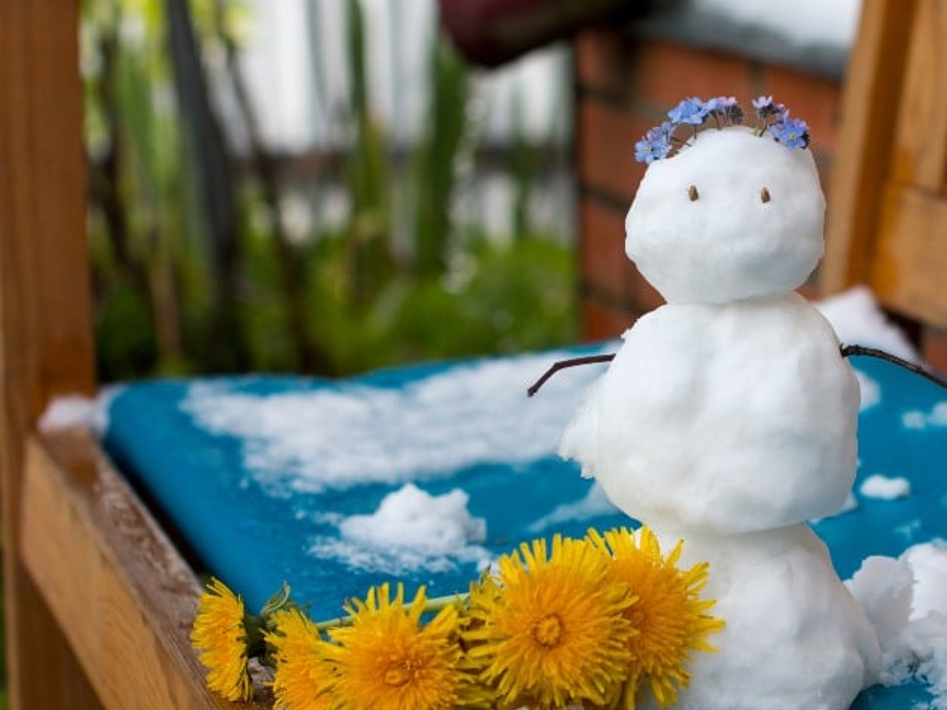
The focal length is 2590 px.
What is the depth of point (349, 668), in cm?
61.1
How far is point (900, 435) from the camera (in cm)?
87.2
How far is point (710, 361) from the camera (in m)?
0.625
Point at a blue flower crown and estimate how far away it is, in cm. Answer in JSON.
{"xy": [722, 118], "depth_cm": 64.2}
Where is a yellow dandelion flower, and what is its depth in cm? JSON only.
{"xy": [659, 612], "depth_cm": 61.0}
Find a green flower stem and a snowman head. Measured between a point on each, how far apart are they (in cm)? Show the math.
Green flower stem: at (428, 609), depth ≈ 63.7 cm
Snowman head: at (727, 206), depth ≈ 61.7 cm
Gap across the image ≈ 12.2 cm
Depth gap = 63.7 - 61.7 = 2.0 cm
Straight-line distance = √(gap across the image² + depth gap²) = √(12.2² + 2.0²) = 12.4 cm
